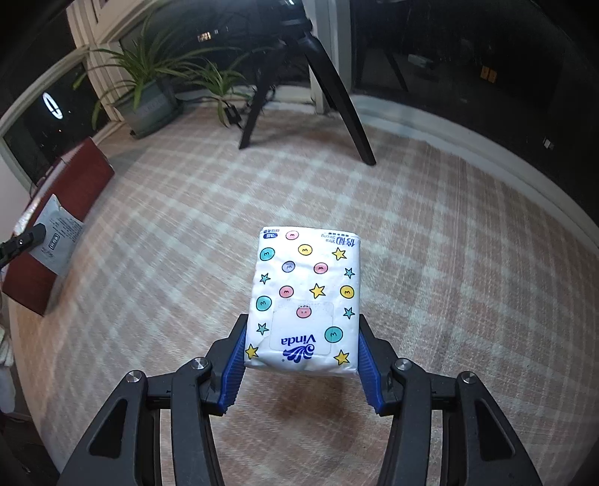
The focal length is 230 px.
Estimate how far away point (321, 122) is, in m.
0.300
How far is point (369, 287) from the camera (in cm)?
17.4
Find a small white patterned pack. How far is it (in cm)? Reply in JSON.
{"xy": [304, 304], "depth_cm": 10.0}
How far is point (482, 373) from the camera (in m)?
0.125
